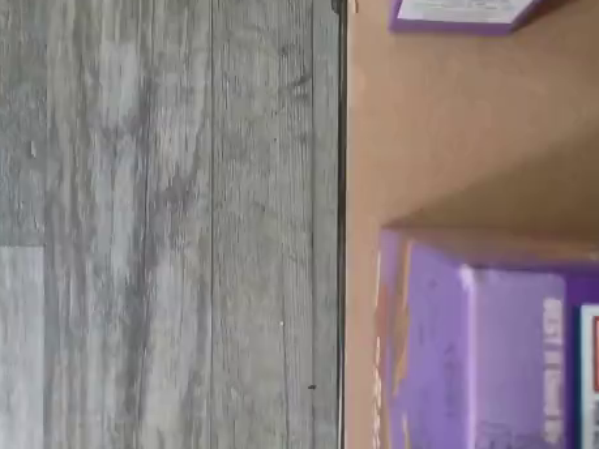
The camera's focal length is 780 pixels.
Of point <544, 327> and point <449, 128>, point <544, 327> is higher.
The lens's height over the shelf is 30.4 cm.
